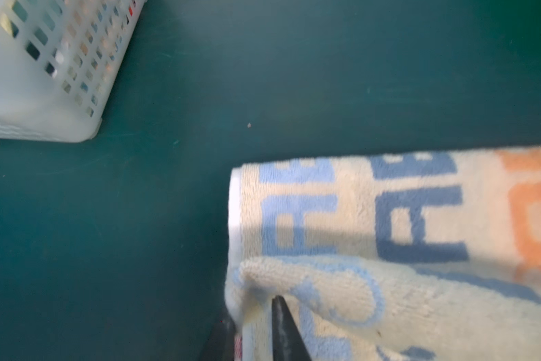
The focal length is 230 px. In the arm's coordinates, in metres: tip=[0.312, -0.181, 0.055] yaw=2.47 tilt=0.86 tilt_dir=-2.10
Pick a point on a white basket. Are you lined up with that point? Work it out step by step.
White basket: at (21, 82)
Going straight down, the gripper lands at: (253, 303)
Error right in the image ≈ -0.125 m
Error up in the image ≈ 0.106 m
Image right, in the arm's axes = (cos(yaw), sin(yaw)) = (cos(2.47), sin(2.47)) = (-0.783, 0.622)
Image up, in the arm's axes = (-sin(yaw), cos(yaw)) = (-0.622, -0.783)
Move = error right × image right + error up × image up = -0.125 × (-0.783, 0.622) + 0.106 × (-0.622, -0.783) = (0.032, -0.161) m
Target = tip + move = (0.312, -0.181) + (0.032, -0.161) = (0.344, -0.342) m
Length of the move = √(0.032² + (-0.161)²) = 0.164 m
Lined up (within 0.02 m)? 0.164 ≥ 0.02, so no
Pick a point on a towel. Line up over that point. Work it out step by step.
Towel: at (419, 254)
Going straight down, the gripper lands at: (253, 303)
Error right in the image ≈ 0.083 m
Error up in the image ≈ 0.020 m
Image right, in the arm's axes = (cos(yaw), sin(yaw)) = (cos(2.47), sin(2.47)) = (-0.783, 0.622)
Image up, in the arm's axes = (-sin(yaw), cos(yaw)) = (-0.622, -0.783)
Move = error right × image right + error up × image up = 0.083 × (-0.783, 0.622) + 0.020 × (-0.622, -0.783) = (-0.077, 0.036) m
Target = tip + move = (0.312, -0.181) + (-0.077, 0.036) = (0.235, -0.145) m
Length of the move = √((-0.077)² + 0.036²) = 0.085 m
Lined up already (within 0.02 m)? 0.085 ≥ 0.02, so no
